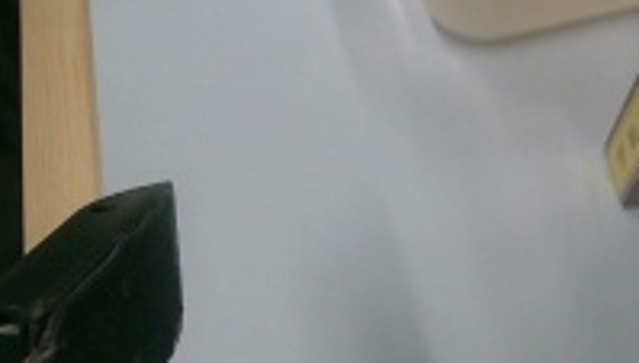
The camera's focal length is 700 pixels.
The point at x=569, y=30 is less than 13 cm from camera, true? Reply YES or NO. NO.
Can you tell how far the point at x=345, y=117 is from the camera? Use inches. 9.4
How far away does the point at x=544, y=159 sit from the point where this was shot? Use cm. 22.2
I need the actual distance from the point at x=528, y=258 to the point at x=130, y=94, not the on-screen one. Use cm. 14.8
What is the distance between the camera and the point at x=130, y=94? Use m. 0.254
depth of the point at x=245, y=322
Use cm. 20.8
